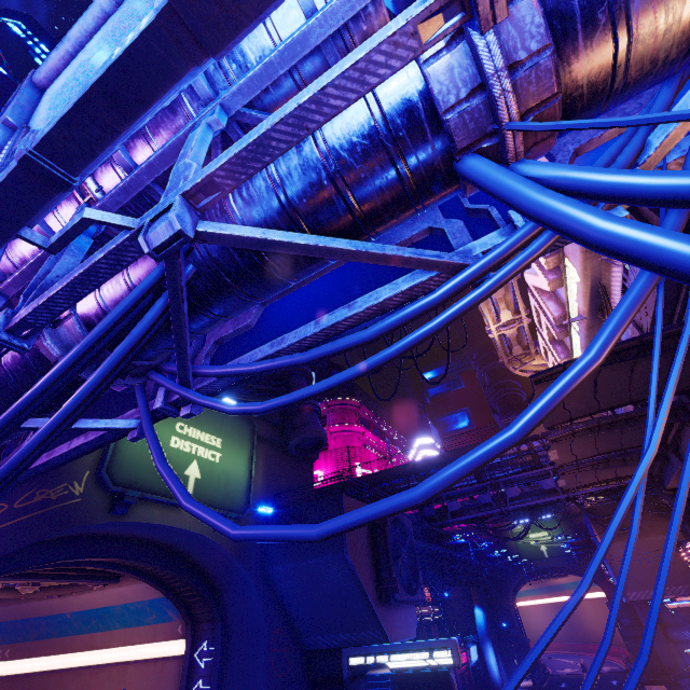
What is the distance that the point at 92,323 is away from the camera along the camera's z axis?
12.9 feet

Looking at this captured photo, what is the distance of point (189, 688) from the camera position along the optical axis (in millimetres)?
16953

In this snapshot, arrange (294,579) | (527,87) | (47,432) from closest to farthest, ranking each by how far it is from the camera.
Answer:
(527,87) < (47,432) < (294,579)

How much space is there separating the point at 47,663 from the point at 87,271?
104 ft

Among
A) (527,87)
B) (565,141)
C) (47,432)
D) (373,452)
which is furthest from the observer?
(373,452)

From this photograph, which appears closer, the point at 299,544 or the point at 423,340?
the point at 423,340

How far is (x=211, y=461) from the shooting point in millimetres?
16859

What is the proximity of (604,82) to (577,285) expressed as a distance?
12.5m

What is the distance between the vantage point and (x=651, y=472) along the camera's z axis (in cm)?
1717

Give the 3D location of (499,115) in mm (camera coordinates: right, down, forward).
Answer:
(1071, -1586, 2389)

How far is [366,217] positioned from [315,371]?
61.4 metres

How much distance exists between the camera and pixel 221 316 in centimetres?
396

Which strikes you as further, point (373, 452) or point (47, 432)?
point (373, 452)

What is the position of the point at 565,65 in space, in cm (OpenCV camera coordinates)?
(150, -191, 235)

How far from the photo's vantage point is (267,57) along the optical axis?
3.75 meters

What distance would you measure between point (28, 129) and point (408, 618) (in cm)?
2365

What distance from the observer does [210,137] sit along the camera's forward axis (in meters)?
3.67

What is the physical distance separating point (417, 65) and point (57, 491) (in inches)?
606

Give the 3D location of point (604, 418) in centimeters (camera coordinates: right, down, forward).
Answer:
(828, 236, 1102)

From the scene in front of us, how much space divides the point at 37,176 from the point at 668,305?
47.4ft

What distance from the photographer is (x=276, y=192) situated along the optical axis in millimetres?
3004

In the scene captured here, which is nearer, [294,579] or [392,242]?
[392,242]

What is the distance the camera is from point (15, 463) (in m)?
3.20
